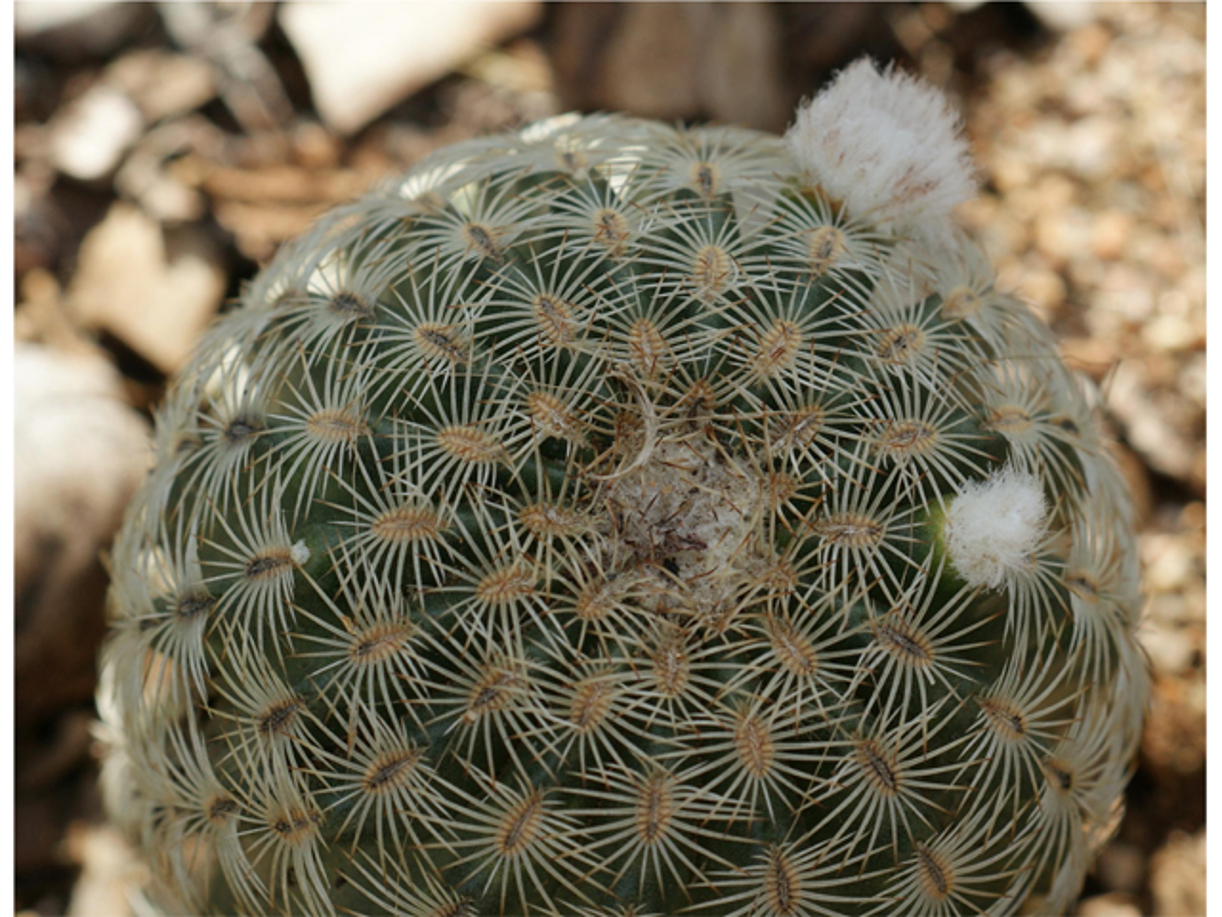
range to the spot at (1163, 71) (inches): 6.4
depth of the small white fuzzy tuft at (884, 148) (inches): 4.1
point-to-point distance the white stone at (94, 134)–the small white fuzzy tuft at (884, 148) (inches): 3.5
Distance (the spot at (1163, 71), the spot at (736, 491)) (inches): 3.8
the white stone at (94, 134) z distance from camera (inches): 6.1
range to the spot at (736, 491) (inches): 3.8
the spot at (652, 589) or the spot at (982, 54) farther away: spot at (982, 54)
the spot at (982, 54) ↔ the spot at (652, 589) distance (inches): 3.9
